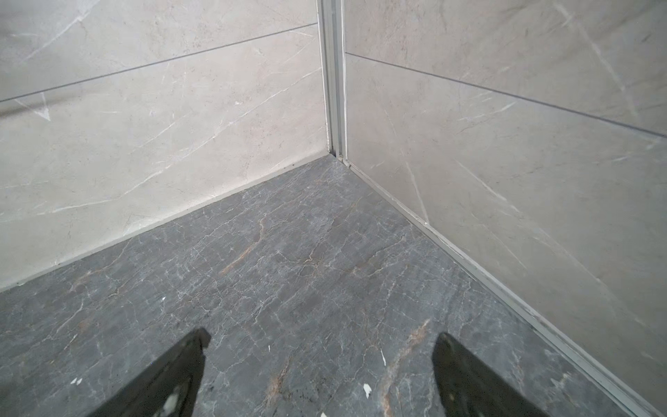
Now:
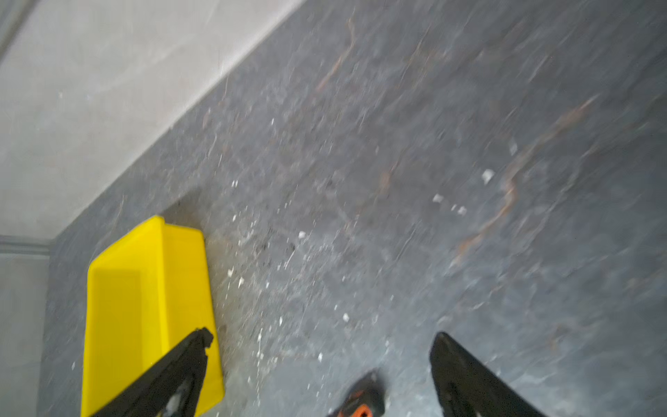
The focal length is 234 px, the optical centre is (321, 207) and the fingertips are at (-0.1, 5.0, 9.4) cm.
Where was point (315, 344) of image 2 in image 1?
out of view
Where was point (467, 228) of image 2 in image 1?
out of view
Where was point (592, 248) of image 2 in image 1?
out of view
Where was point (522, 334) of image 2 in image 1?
out of view
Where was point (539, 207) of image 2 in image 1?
out of view
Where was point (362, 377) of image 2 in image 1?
out of view
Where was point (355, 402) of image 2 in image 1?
out of view
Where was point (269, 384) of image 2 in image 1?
out of view
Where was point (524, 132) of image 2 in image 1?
[389, 344]
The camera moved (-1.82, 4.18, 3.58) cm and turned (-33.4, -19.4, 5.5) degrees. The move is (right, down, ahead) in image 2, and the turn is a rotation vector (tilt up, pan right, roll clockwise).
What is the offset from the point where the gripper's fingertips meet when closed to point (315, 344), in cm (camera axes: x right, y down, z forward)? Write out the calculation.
Match in image 1: out of view, so can't triangulate
Estimated depth ~ 26.3 cm
Right of the camera ~ -0.6 cm
Down from the camera ~ 14.5 cm
From the fingertips = (right, down, depth) - fingertips = (-0.6, 14.5, 26.3) - (-0.1, 5.0, 9.4) = (-0.5, 9.5, 16.9) cm
Between the fingers? no
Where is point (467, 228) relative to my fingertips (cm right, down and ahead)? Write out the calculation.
Match in image 1: out of view, so can't triangulate
Estimated depth ~ 22.5 cm
Right of the camera = (x - centre x) * depth / focal length = (467 - 321) * 22.5 / 234 = 14.0 cm
Down from the camera = (y - centre y) * depth / focal length = (228 - 207) * 22.5 / 234 = 2.0 cm
From the fingertips = (right, down, depth) - fingertips = (14.0, 2.0, 22.5) - (-0.1, 5.0, 9.4) = (14.1, -3.0, 13.1) cm
Between the fingers? no
